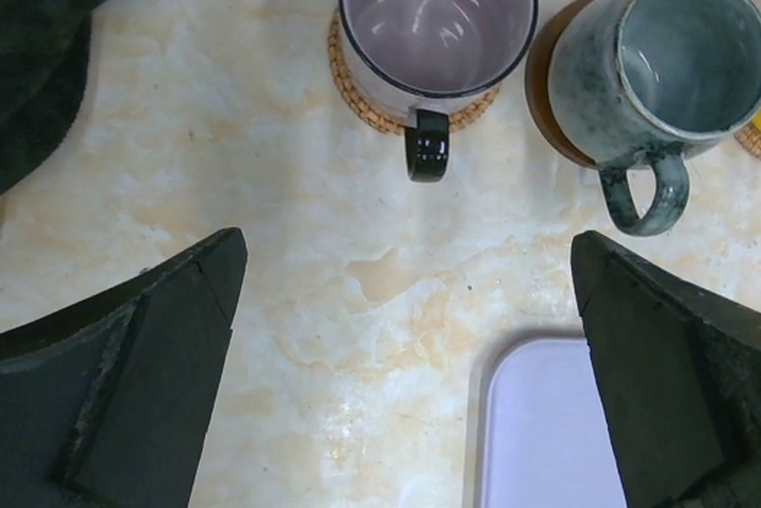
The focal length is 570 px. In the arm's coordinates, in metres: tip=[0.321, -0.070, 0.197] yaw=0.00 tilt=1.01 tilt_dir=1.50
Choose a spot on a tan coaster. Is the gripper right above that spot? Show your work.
Tan coaster: pixel (366, 113)
Spot straight below the gripper: (378, 249)
Error right in the picture ≈ -0.007 m
Error up in the picture ≈ 0.077 m
Picture right, in the arm's axes = (cos(yaw), sin(yaw)) = (cos(0.00), sin(0.00)) = (1.000, 0.000)
Picture up, in the arm's axes = (-sin(yaw), cos(yaw)) = (0.000, 1.000)
Move = error right × picture right + error up × picture up = -0.007 × (1.000, 0.000) + 0.077 × (0.000, 1.000) = (-0.007, 0.077) m
Target = tip + move = (0.321, -0.070) + (-0.007, 0.077) = (0.314, 0.007) m
Distance to move = √((-0.007)² + 0.077²) = 0.077 m
Lined up (within 0.02 m)? 0.077 ≥ 0.02, so no
